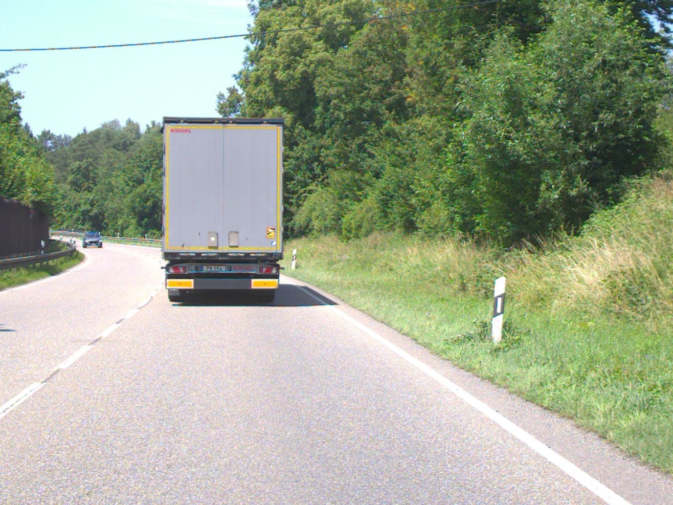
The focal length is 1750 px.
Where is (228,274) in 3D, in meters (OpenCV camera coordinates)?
(-2.29, 0.47, 37.23)

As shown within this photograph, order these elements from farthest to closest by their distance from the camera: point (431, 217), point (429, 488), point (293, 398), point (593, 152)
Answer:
point (431, 217) → point (593, 152) → point (293, 398) → point (429, 488)

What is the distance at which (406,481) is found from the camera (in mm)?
10721

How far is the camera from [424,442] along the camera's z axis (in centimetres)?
1274

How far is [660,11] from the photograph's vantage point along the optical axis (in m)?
51.8

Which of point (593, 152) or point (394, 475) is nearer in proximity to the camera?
point (394, 475)

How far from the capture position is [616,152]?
43905 millimetres

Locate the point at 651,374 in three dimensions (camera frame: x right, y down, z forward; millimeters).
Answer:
(2657, 1025, 14881)

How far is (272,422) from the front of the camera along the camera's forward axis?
13953 mm

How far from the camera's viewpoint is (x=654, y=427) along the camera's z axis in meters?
12.6

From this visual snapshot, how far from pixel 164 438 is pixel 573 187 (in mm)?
30941

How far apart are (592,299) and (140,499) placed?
20.4 m

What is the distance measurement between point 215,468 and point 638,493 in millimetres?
2663

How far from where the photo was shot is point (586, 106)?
41804mm

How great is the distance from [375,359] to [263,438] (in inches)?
327

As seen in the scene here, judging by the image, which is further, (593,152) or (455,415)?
(593,152)

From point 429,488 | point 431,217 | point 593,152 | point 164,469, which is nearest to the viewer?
point 429,488

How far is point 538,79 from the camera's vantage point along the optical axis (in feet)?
138

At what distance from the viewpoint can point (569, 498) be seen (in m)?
10.1

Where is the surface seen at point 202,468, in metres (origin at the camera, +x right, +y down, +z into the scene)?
(-0.85, 1.37, 11.17)

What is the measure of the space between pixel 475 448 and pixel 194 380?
6069 millimetres

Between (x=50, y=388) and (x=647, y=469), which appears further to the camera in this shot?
(x=50, y=388)

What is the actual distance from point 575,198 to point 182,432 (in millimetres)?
30543
